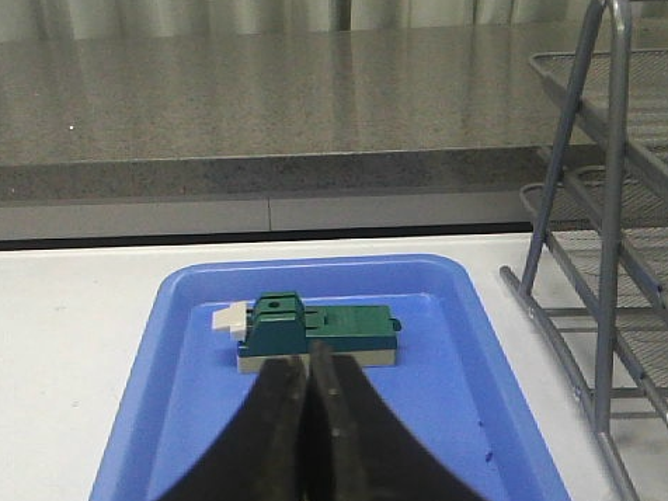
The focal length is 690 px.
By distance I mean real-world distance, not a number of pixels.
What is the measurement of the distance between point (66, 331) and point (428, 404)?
305 millimetres

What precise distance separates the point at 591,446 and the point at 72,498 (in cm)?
32.6

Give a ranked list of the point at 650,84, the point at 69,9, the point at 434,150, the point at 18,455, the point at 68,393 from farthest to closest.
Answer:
the point at 69,9, the point at 434,150, the point at 650,84, the point at 68,393, the point at 18,455

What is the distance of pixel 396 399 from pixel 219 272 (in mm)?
198

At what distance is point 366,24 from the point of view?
1.114 m

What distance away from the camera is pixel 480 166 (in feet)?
2.193

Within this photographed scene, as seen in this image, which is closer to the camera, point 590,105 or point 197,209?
point 590,105

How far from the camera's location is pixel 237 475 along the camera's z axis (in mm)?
79

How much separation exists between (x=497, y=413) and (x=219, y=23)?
860 millimetres

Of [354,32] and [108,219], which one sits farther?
[354,32]

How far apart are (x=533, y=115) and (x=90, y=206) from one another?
468mm

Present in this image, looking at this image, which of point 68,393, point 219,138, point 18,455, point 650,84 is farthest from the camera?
point 219,138

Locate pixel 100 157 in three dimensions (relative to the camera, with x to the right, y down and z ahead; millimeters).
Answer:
(-226, -90, 658)

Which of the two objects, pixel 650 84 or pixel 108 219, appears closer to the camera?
pixel 650 84

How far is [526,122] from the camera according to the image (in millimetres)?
716

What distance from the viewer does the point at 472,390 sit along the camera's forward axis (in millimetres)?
487

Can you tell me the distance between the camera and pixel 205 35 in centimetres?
113.0

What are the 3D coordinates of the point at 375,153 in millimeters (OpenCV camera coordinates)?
(39, -93, 659)

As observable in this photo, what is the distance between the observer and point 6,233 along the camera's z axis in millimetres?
691

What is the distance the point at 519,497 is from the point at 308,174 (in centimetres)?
36.8

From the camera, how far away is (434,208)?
696 mm

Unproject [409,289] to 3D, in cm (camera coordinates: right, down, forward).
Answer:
(6.6, 3.4, 60.5)

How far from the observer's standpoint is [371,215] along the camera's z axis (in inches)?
27.57
